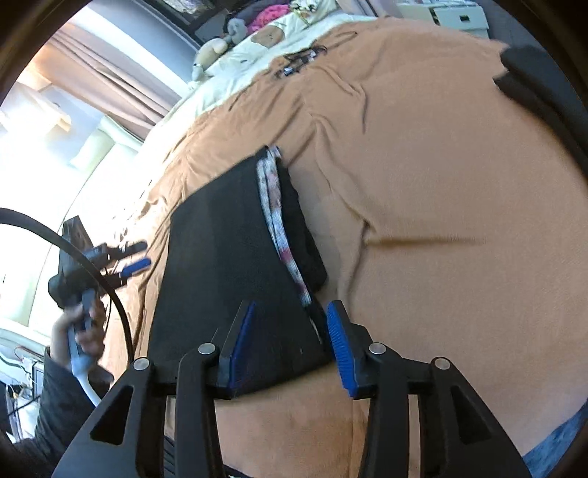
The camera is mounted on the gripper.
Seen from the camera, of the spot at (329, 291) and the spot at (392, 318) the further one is the spot at (329, 291).
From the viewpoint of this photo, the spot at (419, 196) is 20 cm away.
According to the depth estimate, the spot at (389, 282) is 18 cm from the camera.
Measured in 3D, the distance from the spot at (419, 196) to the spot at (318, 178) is 14 cm.
